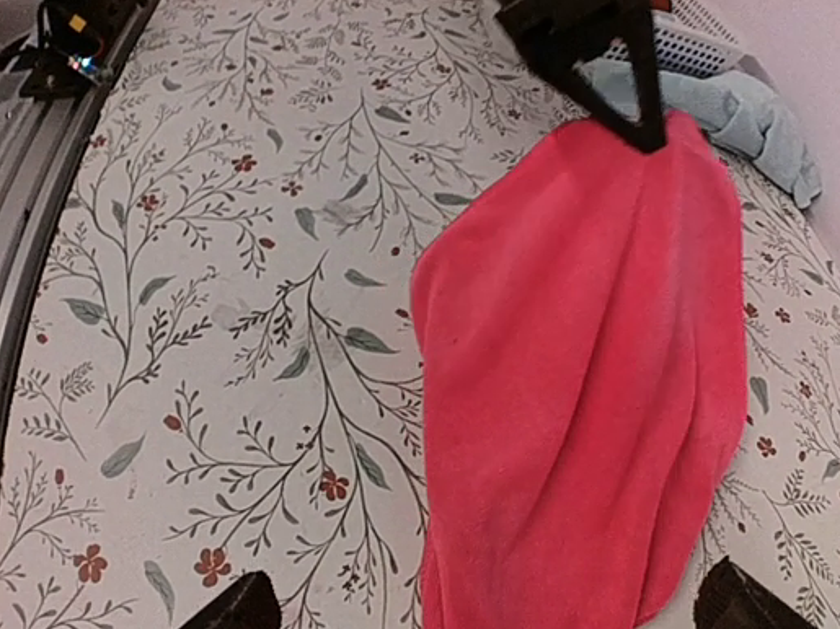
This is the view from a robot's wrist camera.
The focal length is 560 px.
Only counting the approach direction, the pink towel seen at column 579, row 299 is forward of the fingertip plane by 18cm.
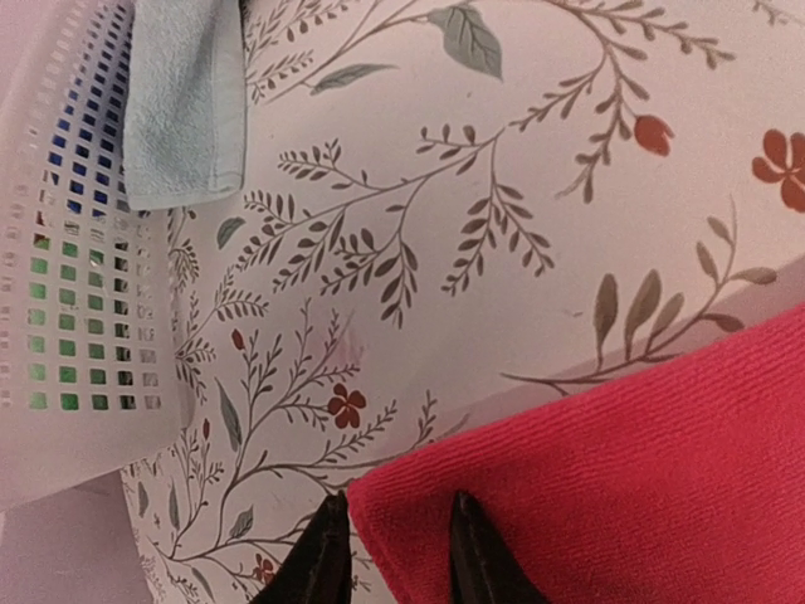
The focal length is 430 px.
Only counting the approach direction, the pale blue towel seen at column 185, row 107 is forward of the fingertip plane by 13cm.
